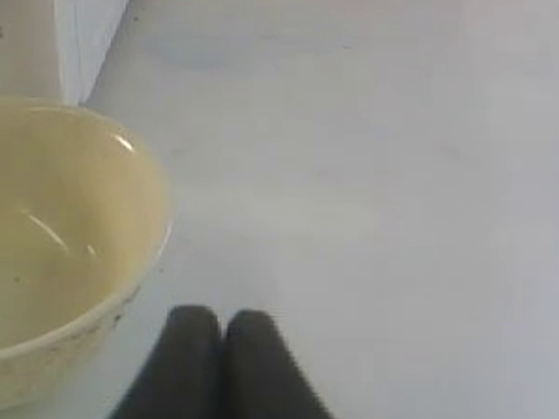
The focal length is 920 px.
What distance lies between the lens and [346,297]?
0.345 meters

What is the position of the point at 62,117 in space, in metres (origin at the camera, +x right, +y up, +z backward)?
(-0.079, 0.033, -0.331)

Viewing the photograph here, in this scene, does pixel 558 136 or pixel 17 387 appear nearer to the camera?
pixel 17 387

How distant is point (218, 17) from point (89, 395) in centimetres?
26.6

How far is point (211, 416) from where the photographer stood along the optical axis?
92 mm

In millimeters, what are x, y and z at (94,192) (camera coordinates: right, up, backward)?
(-68, 6, -338)

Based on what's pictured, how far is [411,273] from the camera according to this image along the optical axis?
35.7 cm

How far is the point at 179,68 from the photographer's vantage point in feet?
1.536

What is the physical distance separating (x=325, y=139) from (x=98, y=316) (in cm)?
18.6

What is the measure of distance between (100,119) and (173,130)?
100mm

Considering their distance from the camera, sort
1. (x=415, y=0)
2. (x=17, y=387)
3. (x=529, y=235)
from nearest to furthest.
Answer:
1. (x=17, y=387)
2. (x=529, y=235)
3. (x=415, y=0)

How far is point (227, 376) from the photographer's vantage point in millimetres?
98

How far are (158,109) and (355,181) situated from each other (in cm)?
10.4

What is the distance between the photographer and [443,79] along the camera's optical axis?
18.25 inches

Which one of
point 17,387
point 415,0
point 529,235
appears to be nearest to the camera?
point 17,387

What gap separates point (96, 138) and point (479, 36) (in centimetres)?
25.3

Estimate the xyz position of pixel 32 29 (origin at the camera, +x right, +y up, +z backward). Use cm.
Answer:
(-9.5, 7.0, -34.9)

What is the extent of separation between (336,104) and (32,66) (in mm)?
152

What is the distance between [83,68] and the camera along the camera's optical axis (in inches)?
16.26

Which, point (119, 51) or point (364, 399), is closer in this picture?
point (364, 399)

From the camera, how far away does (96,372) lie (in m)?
0.315

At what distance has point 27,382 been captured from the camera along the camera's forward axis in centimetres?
27.0

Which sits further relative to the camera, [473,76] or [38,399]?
[473,76]
